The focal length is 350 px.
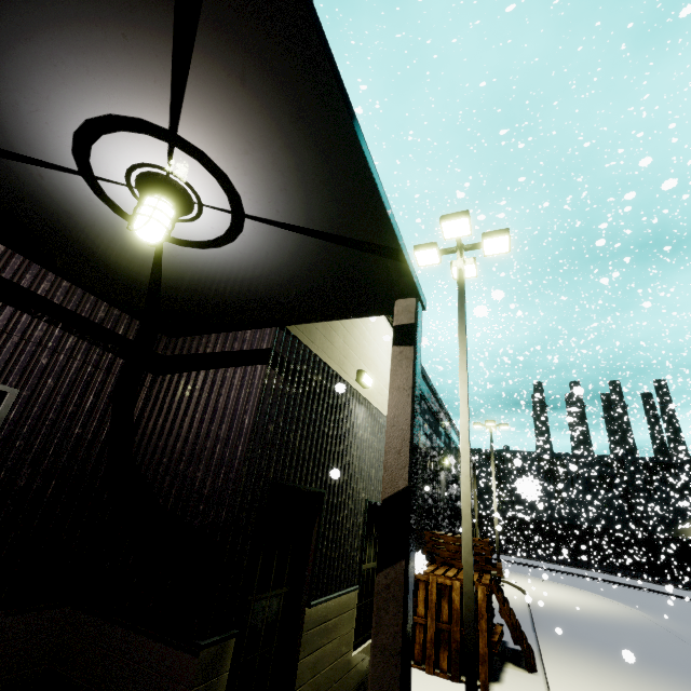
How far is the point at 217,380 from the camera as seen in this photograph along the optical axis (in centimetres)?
462

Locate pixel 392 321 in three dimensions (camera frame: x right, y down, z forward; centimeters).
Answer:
(128, -66, 941)

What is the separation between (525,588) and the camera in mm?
20203

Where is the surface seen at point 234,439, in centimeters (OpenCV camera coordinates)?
(-131, 112, 408)

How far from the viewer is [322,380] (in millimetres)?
5715

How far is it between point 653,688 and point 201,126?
45.4 ft

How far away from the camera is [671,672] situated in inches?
369

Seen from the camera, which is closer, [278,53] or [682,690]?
[278,53]

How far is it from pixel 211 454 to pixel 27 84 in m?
3.54

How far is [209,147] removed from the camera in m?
2.31

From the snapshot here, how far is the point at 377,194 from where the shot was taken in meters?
2.49

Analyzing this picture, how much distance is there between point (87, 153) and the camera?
2471mm

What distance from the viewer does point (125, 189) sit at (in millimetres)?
2734

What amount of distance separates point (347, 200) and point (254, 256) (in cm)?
117

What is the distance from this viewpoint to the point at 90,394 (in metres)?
4.32

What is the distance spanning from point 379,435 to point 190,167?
6.85 meters

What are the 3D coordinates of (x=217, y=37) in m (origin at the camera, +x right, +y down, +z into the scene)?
(-0.64, -1.55, 1.74)

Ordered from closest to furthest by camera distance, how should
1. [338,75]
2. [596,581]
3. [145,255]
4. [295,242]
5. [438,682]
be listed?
[338,75] → [295,242] → [145,255] → [438,682] → [596,581]

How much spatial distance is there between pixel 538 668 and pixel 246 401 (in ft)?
36.4

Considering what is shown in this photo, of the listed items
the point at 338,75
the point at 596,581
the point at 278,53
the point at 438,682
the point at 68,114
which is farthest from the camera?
the point at 596,581

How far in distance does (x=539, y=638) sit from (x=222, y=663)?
11.9 metres

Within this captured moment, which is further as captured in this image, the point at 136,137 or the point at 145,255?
the point at 145,255

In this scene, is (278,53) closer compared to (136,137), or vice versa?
(278,53)
